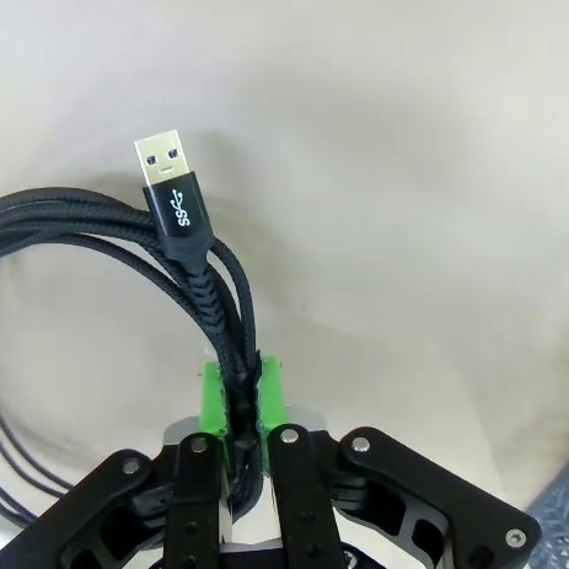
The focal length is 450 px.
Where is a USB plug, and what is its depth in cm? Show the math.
Position in the image: (173, 197)
Edge pixels: (154, 135), (196, 270)
Span in pixels = sqrt((196 - 154)^2 + (270 - 135)^2) = 141 px
Actual span: about 3.8 cm
Distance from the camera = focal length * actual span / span in pixels = 450 * 3.8 / 141 = 12.1 cm
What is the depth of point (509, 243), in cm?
17.3
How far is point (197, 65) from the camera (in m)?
0.142
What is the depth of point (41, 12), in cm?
13.0
